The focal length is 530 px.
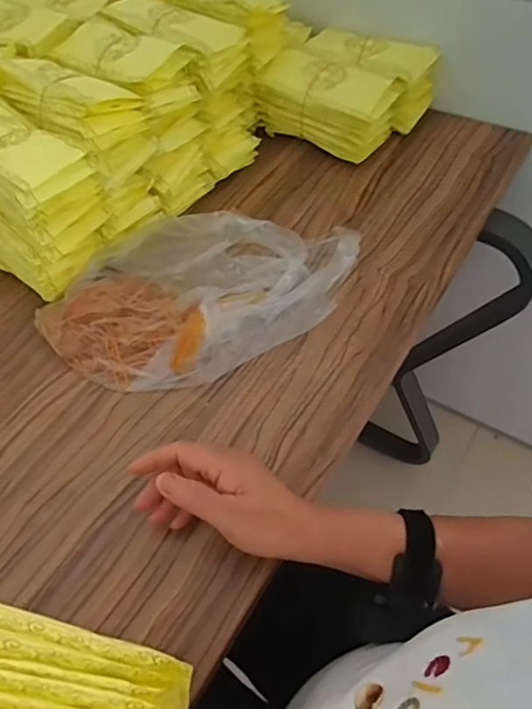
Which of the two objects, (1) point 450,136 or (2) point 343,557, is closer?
(2) point 343,557

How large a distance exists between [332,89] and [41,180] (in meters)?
0.39

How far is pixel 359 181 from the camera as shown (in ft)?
2.28

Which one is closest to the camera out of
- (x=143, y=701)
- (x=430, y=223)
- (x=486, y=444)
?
(x=143, y=701)

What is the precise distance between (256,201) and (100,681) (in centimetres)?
55.5

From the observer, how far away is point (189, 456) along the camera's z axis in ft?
1.33

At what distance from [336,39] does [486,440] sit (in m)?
0.97

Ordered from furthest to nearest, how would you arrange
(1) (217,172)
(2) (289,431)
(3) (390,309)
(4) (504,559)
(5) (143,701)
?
(1) (217,172)
(3) (390,309)
(2) (289,431)
(4) (504,559)
(5) (143,701)

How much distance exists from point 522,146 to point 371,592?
1.995ft

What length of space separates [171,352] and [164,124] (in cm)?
26.6

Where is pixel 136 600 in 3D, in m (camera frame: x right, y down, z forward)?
(-0.102, 0.195, 0.419)

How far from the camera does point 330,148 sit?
0.72m

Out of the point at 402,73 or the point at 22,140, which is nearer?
the point at 22,140

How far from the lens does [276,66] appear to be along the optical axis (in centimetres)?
70.2

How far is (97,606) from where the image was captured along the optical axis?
418mm

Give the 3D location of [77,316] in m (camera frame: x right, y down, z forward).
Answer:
(-0.196, -0.040, 0.552)

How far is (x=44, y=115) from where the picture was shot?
0.56m

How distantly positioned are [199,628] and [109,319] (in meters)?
0.32

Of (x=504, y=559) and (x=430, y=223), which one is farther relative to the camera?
(x=430, y=223)

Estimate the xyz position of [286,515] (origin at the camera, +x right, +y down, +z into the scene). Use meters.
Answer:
(0.015, 0.117, 0.386)

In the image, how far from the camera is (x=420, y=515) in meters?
0.40

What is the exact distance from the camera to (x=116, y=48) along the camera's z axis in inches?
23.95

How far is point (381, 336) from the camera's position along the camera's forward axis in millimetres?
545
